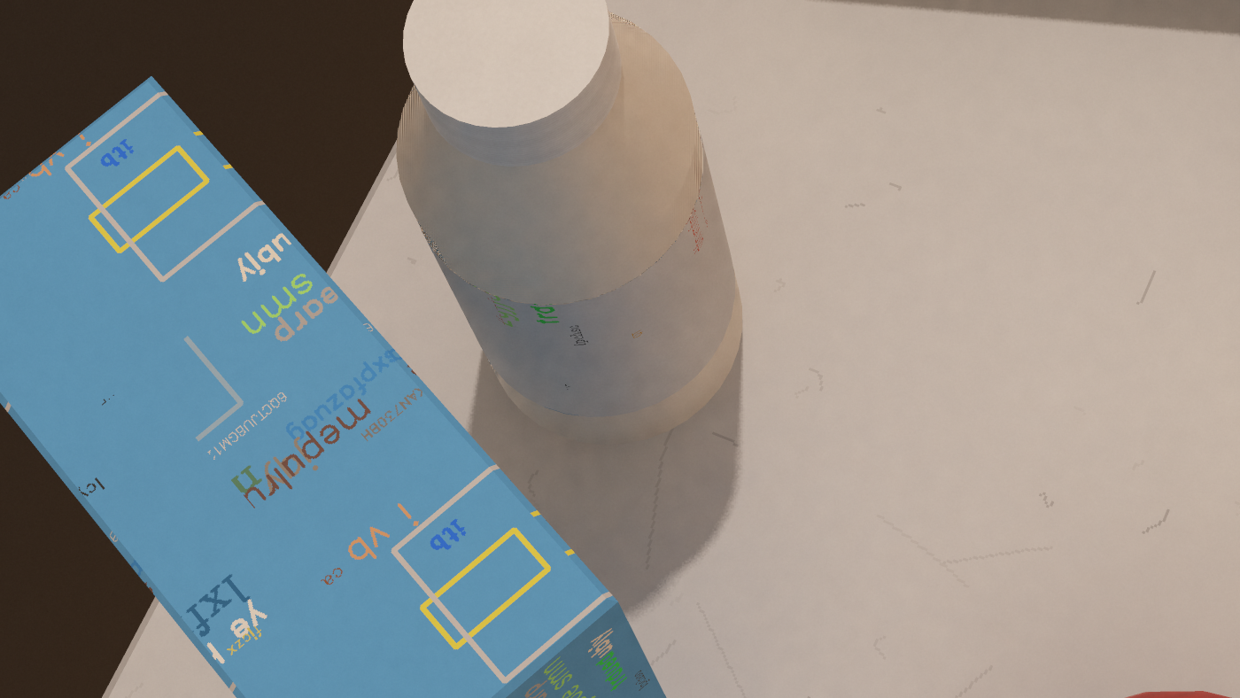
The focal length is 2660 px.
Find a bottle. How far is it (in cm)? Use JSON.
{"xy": [570, 211], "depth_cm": 39.6}
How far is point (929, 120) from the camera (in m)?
0.491
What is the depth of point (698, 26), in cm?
50.4
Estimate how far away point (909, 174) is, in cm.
48.7
